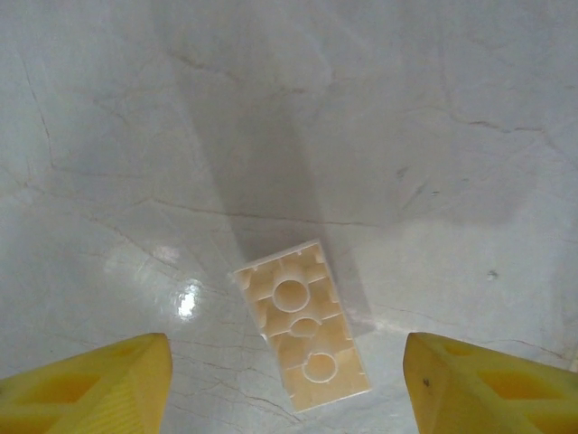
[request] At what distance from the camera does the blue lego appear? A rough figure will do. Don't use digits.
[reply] can't see any blue lego
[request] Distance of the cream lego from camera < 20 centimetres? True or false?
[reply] true
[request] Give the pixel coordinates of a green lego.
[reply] no green lego in this image
